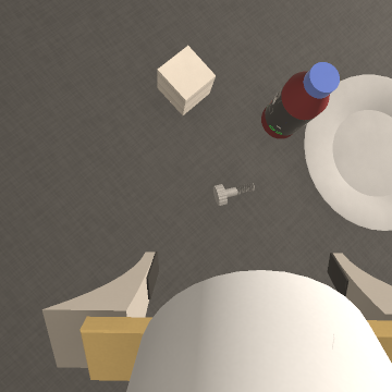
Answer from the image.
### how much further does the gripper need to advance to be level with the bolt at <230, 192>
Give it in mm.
Approx. 228 millimeters

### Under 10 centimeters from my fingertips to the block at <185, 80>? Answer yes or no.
No

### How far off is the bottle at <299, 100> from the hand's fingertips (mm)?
Approx. 231 millimeters

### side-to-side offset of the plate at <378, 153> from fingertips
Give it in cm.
19.9 centimeters right

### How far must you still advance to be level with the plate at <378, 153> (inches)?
Approx. 11.8 inches

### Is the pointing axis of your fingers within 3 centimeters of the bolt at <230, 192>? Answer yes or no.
No

